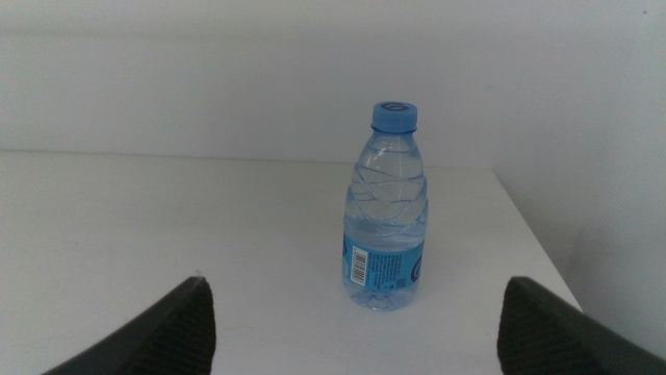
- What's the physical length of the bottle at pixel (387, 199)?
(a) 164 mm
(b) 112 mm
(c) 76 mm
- (a)
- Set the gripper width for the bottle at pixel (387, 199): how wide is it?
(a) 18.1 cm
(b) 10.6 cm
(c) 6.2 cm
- (c)
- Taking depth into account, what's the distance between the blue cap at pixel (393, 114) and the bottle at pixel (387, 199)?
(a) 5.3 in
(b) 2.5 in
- (b)
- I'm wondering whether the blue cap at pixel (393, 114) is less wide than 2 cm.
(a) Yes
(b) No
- (b)
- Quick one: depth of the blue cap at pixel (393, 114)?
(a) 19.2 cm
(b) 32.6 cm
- (b)
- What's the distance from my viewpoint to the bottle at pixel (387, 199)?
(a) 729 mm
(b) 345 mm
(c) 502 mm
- (b)
